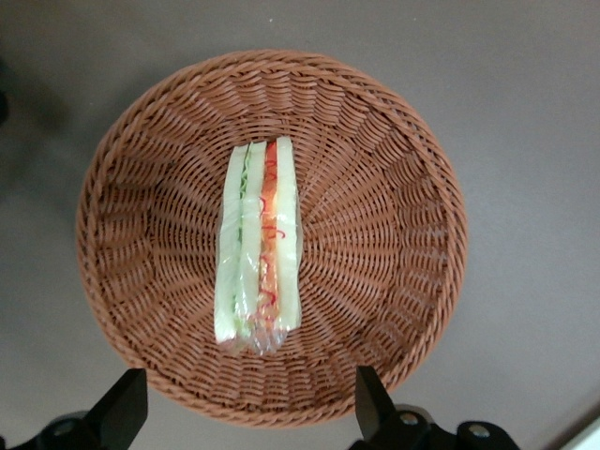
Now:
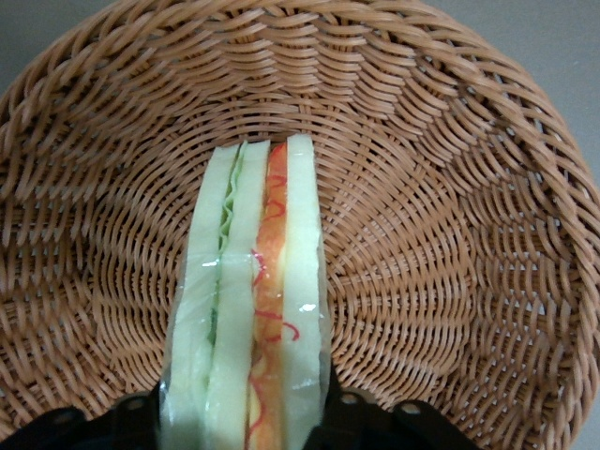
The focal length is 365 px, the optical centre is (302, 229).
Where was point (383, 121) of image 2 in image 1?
[334, 126]
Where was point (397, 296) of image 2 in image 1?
[349, 234]
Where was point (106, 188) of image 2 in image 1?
[162, 177]
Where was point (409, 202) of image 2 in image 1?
[352, 175]
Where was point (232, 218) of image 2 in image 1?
[247, 183]
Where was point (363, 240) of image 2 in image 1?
[325, 199]
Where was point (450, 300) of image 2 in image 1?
[383, 236]
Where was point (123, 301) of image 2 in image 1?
[174, 251]
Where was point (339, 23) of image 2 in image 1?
[301, 76]
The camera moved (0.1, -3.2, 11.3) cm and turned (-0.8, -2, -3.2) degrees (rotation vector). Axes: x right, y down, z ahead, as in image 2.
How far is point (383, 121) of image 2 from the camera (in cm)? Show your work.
Match in image 1: (334, 126)
Lens distortion: small
Without the rotation = (334, 126) rotated by (0.8, 2, 3.2) degrees = (353, 122)
Disparity in x = 353 − 383 = -30 px
Pixels from centre = 353 − 302 = 51 px
Depth = (focal length × move right − pixels from centre × move ahead) / disparity = (365 × 0.1 − 51 × 11.3) / (-30) = (36.5 − 576.3) / (-30) = -539.8 / (-30) = 18.0 cm
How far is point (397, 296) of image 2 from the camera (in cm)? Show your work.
Match in image 1: (349, 234)
Lens distortion: small
Without the rotation = (349, 234) rotated by (0.8, 2, 3.2) degrees = (362, 232)
Disparity in y = 232 − 296 = -64 px
Pixels from centre = 232 − 229 = 3 px
Depth = (focal length × move down − pixels from centre × move ahead) / disparity = (365 × (-3.2) − 3 × 11.3) / (-64) = (-1168 − 33.9) / (-64) = -1201.9 / (-64) = 18.8 cm
